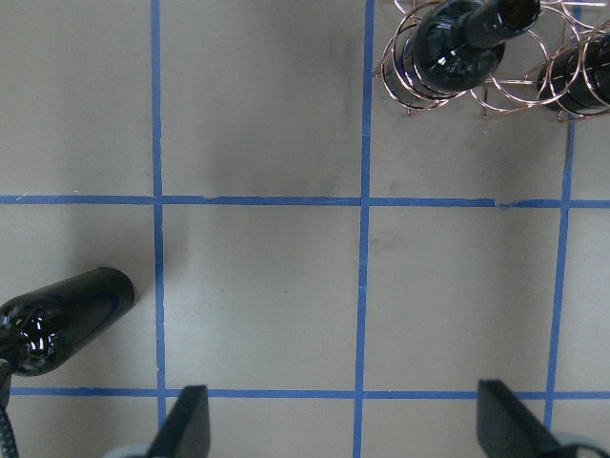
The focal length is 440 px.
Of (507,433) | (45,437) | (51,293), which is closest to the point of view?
(507,433)

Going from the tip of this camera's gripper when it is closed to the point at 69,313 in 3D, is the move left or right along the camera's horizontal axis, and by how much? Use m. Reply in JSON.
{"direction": "left", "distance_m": 0.225}

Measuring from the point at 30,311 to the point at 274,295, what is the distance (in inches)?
9.97

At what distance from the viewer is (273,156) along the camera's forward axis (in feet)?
1.69

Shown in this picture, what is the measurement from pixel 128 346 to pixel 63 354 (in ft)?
0.56

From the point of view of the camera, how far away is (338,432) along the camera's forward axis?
1.818ft

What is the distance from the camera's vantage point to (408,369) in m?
0.55

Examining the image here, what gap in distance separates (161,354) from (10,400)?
0.662 feet

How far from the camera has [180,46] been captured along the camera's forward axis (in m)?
0.50

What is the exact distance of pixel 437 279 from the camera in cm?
53.3

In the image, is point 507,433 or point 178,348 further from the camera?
point 178,348

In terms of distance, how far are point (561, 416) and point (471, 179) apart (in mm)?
323

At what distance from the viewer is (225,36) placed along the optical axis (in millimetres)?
500

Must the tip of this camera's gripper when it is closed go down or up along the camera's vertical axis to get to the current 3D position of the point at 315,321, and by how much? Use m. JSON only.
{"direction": "down", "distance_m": 0.056}

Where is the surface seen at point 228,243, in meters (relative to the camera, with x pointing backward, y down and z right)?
(-0.527, 0.021, -0.099)

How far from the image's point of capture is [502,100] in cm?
50.8

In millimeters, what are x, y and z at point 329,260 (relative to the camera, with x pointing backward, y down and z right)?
(-530, 42, 22)

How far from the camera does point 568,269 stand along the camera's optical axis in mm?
532

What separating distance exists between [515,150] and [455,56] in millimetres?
229

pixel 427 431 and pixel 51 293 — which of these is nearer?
pixel 51 293

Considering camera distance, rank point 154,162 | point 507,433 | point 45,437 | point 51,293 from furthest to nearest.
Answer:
point 45,437 → point 154,162 → point 51,293 → point 507,433

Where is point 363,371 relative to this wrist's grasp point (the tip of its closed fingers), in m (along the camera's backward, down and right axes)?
(-0.386, 0.120, 0.055)

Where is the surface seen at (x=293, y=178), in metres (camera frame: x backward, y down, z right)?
(-0.518, -0.055, -0.021)

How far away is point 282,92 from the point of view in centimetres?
50.7

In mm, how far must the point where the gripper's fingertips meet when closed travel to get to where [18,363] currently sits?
318

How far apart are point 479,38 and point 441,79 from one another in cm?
5.8

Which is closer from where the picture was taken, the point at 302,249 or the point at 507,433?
the point at 507,433
